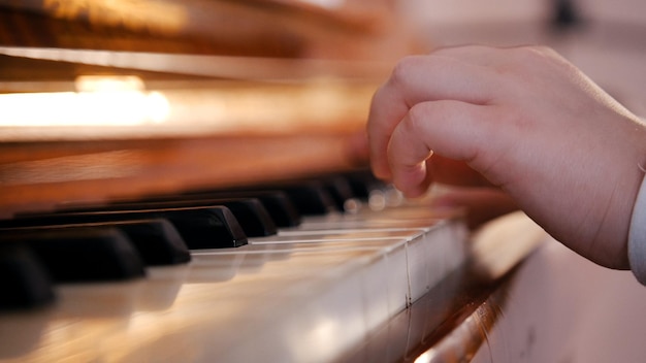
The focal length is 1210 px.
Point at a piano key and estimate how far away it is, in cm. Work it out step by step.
Pixel: (236, 206)
Edges: (61, 210), (271, 219)
Size in pixels = √((271 − 61)² + (219 − 210)²) = 210 px
Real size ≈ 7.0 cm
Distance from the camera = focal length × real size ÷ size in pixels = 1210 × 7.0 ÷ 210 = 40.3 cm
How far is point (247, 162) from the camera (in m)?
0.59
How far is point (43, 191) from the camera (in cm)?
43.1
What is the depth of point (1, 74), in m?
0.42
